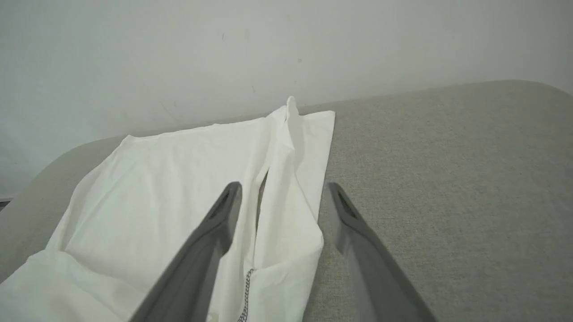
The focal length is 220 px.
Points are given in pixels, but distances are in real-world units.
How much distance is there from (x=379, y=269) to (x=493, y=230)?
19.1 cm

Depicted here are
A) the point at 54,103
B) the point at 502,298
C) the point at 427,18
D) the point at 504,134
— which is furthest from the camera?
the point at 54,103

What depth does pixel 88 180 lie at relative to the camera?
35.8 centimetres

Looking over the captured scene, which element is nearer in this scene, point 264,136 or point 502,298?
point 502,298

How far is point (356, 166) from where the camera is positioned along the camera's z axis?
0.873 feet

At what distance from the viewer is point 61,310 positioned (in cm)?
21.6

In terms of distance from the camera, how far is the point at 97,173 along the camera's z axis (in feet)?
1.232

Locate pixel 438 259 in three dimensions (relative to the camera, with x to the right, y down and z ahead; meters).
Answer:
(0.125, 0.081, 0.177)

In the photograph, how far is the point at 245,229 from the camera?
0.230 m

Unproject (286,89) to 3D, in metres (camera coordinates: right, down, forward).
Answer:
(0.003, -0.177, 0.545)

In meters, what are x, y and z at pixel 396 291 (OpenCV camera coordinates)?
(0.031, 0.036, 0.060)

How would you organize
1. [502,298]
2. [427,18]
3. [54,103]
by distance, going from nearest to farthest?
[502,298], [427,18], [54,103]

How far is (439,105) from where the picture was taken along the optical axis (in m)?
0.336

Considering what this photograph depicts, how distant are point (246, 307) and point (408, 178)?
0.665 ft

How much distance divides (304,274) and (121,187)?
30.9 centimetres

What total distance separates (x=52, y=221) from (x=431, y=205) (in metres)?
0.515

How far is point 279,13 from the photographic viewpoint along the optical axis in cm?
43.1

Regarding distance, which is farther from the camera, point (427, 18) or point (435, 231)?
point (427, 18)

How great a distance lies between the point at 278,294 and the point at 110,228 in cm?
24.1

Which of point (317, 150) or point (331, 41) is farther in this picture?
point (331, 41)

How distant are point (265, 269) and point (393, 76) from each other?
1.653ft

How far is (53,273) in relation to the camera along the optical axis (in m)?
0.247

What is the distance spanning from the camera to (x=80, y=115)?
66.3 centimetres
